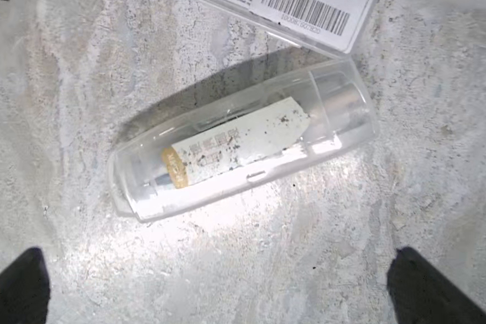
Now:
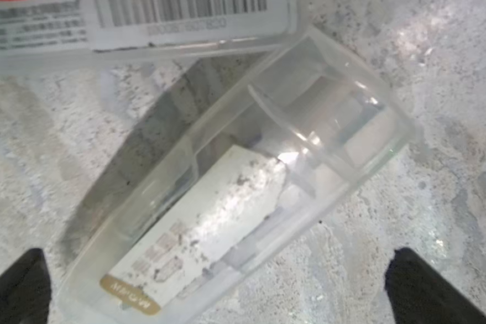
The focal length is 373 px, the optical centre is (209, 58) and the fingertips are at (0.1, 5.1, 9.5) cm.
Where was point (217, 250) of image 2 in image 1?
[246, 158]
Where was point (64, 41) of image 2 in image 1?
out of view
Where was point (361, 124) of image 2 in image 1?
[354, 121]
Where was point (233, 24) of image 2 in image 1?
[322, 34]
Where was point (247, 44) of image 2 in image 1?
[323, 48]
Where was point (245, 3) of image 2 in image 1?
[333, 27]
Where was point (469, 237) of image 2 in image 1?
[372, 236]
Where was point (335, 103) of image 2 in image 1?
[348, 104]
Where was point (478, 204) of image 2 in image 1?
[384, 214]
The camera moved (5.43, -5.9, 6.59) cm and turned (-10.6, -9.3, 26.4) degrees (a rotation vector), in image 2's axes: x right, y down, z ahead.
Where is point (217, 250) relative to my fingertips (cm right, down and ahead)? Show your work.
In image 1: (246, 158)
Lens distortion: small
With the camera's turn undone = (246, 158) rotated by (10.6, 9.3, -26.4) degrees = (331, 51)
Parallax in y = 51 - 250 = -199 px
Pixels from centre = 51 - 58 = -7 px
Depth = (focal length * move down - pixels from centre * move ahead) / parallax = (373 * (-5.9) - (-7) * 6.59) / (-199) = (-2200.7 - (-46.13)) / (-199) = -2154.57 / (-199) = 10.8 cm
Right of the camera ~ 0.2 cm
Down from the camera ~ 5.2 cm
Offset = (right, down, depth) - fingertips = (0.2, 5.2, 10.8) - (0.1, 5.1, 9.5) = (0.1, 0.1, 1.3) cm
If I closed now, would that point be between the fingertips? maybe
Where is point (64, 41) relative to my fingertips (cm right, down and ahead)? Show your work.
In image 1: out of view, so can't triangulate
Depth ~ 9.0 cm
Right of the camera = (x - centre x) * depth / focal length = (64 - 209) * 9.0 / 373 = -3.5 cm
Down from the camera = (y - centre y) * depth / focal length = (41 - 58) * 9.0 / 373 = -0.4 cm
Offset = (right, down, depth) - fingertips = (-3.5, -0.4, 9.0) - (0.1, 5.1, 9.5) = (-3.6, -5.5, -0.5) cm
If I closed now, would that point be between the fingertips? no
